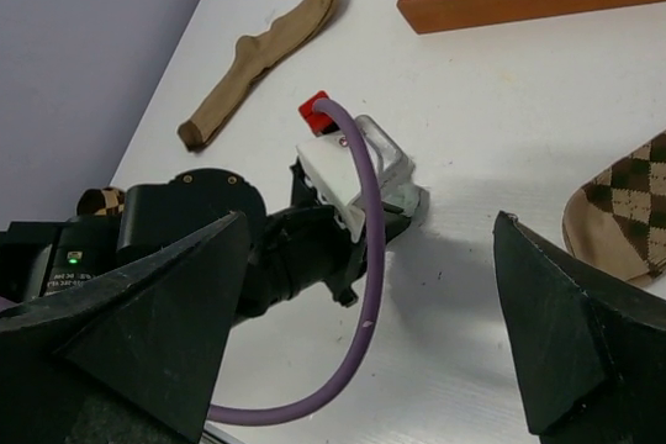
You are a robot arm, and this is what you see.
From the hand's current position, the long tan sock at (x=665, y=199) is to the right.
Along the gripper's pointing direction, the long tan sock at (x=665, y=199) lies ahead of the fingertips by 110 millimeters.
